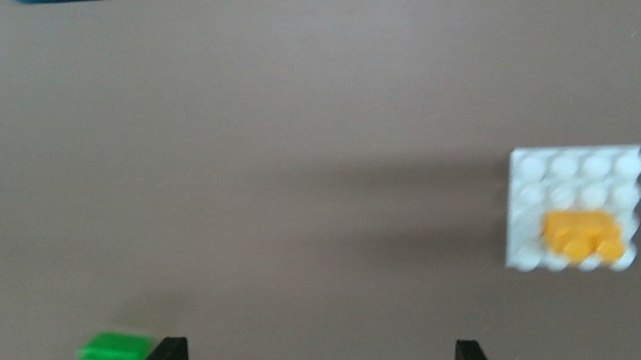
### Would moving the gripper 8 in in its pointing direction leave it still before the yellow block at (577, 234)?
yes

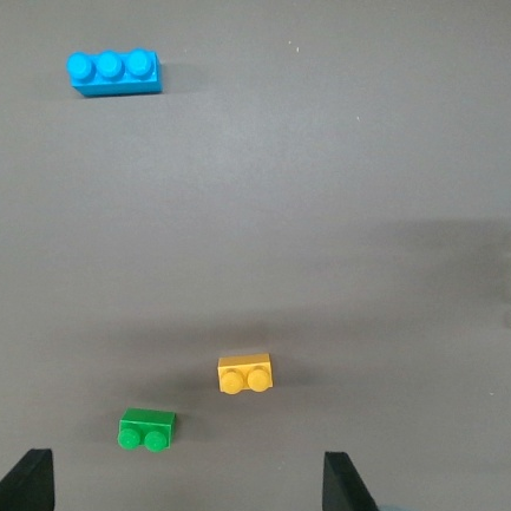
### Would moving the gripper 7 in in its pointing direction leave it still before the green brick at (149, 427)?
yes

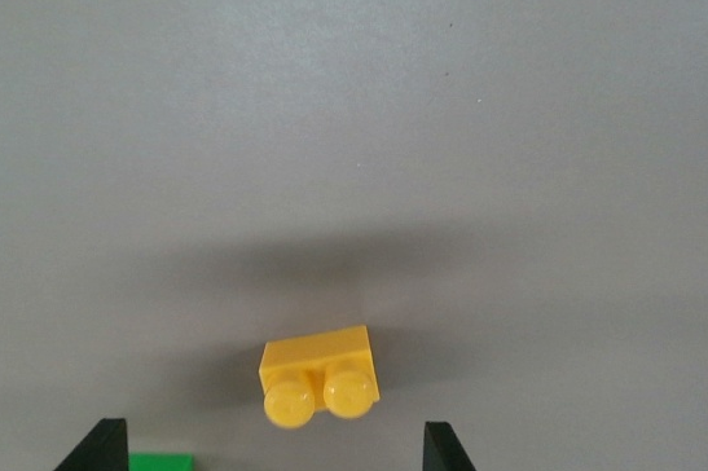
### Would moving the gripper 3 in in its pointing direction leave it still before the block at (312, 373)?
yes

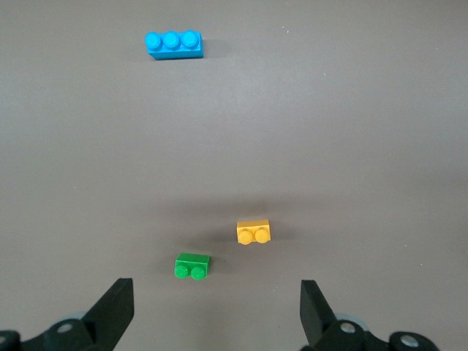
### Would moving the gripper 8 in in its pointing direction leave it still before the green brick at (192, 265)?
yes

